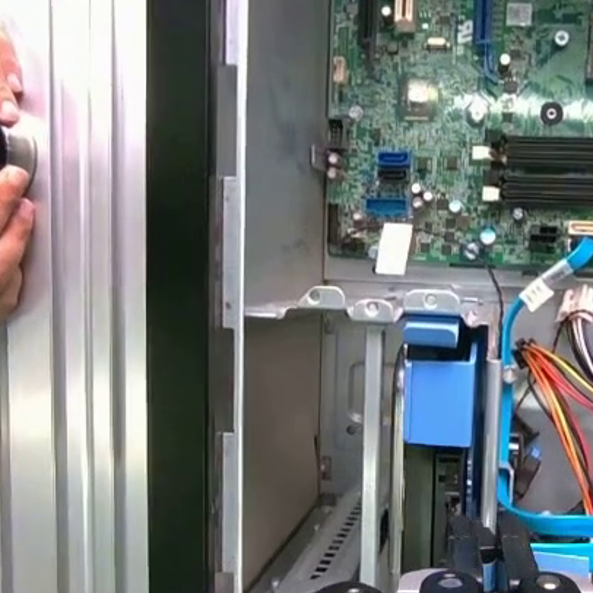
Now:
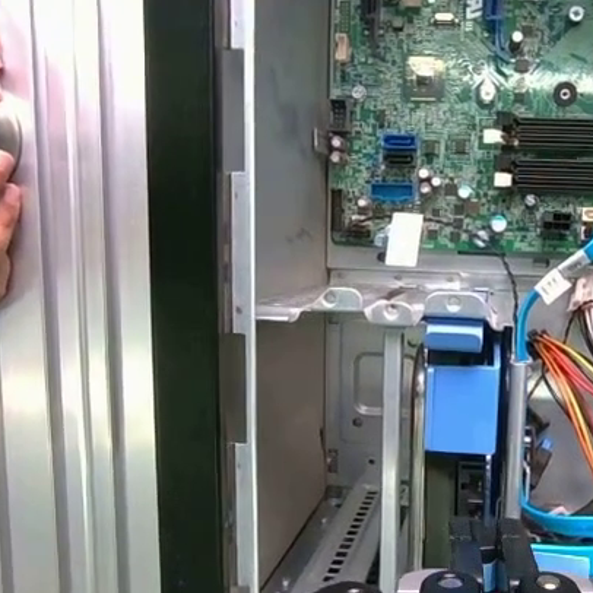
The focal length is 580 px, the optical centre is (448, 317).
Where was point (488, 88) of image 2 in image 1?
[478, 108]
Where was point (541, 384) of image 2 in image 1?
[529, 394]
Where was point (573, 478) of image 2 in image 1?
[562, 487]
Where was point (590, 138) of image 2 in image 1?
[576, 154]
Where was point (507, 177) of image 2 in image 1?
[495, 191]
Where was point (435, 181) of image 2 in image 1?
[427, 196]
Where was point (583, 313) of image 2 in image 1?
[570, 323]
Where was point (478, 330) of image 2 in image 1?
[454, 327]
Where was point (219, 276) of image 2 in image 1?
[210, 273]
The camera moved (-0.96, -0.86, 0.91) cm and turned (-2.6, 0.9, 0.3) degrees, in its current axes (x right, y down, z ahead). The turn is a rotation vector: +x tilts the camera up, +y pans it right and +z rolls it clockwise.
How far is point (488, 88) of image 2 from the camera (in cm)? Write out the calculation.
In image 1: (478, 108)
Lens distortion: small
With the camera's turn undone = (478, 108) rotated by (2.6, -0.9, -0.3) degrees = (468, 78)
Shift in x = 468 - 488 = -20 px
Pixels from centre = 468 - 448 = 20 px
Depth = (focal length · move right - pixels from centre · move ahead) / shift = (580 · (-0.96) - 20 · 0.91) / (-20) = (-556.8 - 18.2) / (-20) = -575 / (-20) = 28.8 cm
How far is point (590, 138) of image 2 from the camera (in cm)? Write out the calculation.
In image 1: (576, 154)
Lens distortion: small
With the camera's turn undone = (576, 154) rotated by (2.6, -0.9, -0.3) degrees = (567, 125)
Shift in x = 567 - 590 = -23 px
Pixels from centre = 567 - 448 = 119 px
Depth = (focal length · move right - pixels from centre · move ahead) / shift = (580 · (-0.96) - 119 · 0.91) / (-23) = (-556.8 - 108.29) / (-23) = -665.09 / (-23) = 28.9 cm
